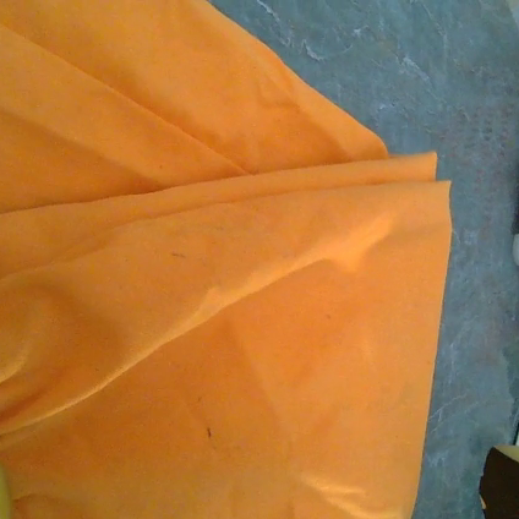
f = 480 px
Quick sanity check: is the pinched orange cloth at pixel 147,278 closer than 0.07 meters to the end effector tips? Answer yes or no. yes
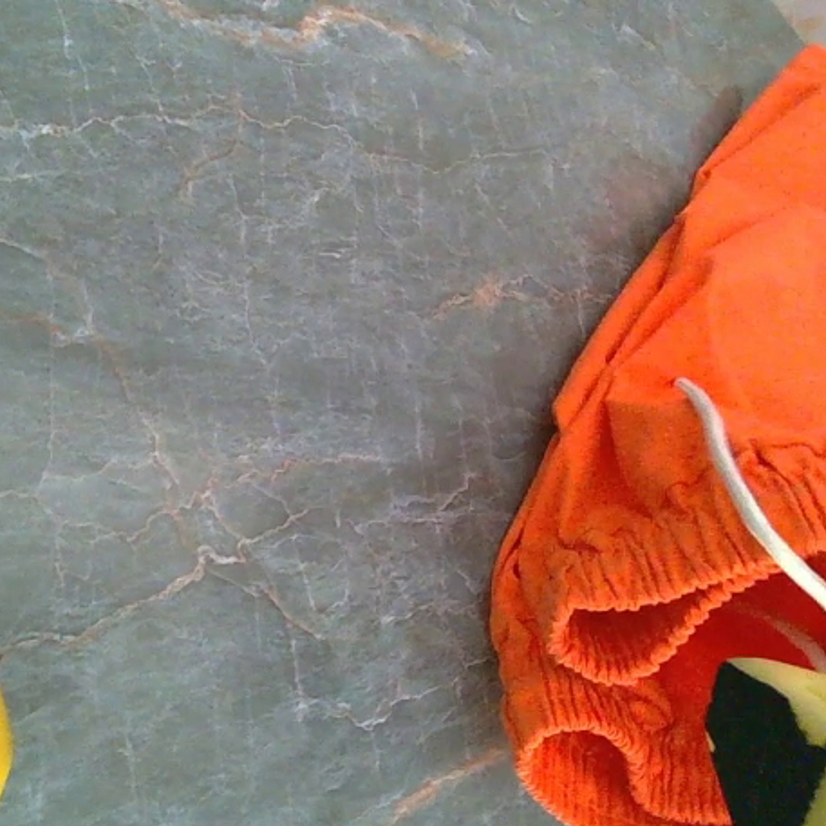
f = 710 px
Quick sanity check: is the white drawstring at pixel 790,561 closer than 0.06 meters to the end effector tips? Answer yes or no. no
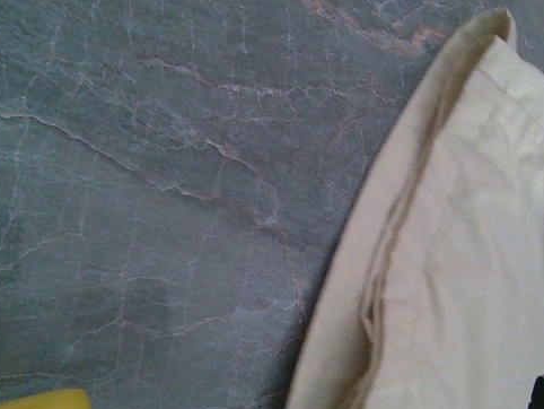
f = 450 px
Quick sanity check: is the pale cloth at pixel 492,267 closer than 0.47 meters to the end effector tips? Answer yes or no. yes
